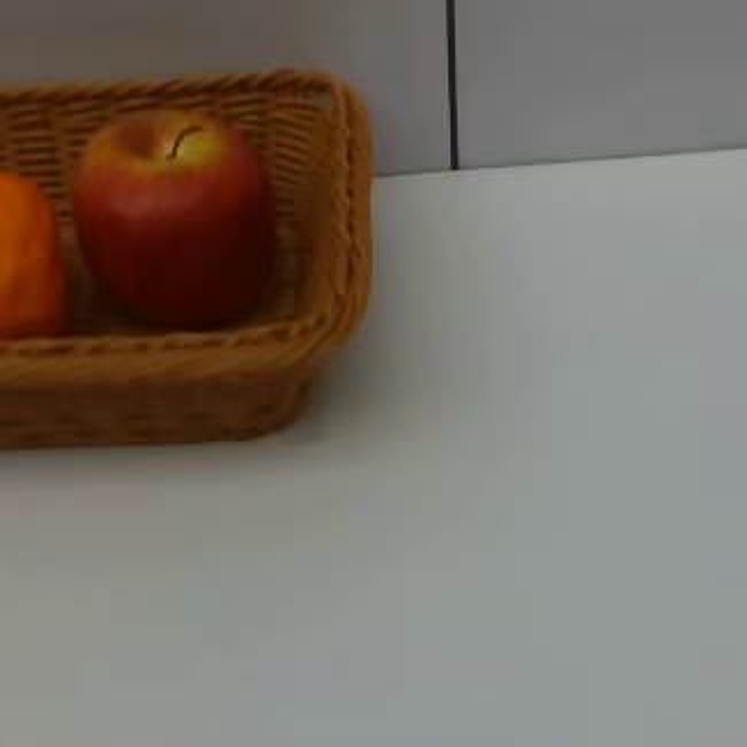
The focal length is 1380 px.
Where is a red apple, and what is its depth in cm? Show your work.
Position in the image: (171, 189)
Edge pixels: (76, 219), (274, 219)
Size in the image = 274 − 76 = 198 px
Real size ≈ 7.8 cm
Depth = focal length × real size ÷ size in the image = 1380 × 7.8 ÷ 198 = 54.4 cm
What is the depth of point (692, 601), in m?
0.482
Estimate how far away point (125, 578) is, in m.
0.506
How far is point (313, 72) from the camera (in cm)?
60.3
